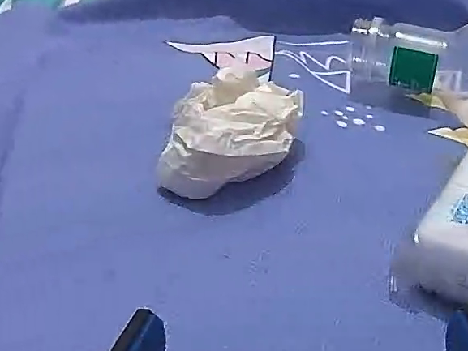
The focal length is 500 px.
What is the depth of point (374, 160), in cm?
26.0
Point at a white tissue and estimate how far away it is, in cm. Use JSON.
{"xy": [233, 128], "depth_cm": 20.9}
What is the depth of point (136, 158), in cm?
24.0
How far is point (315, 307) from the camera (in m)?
0.183
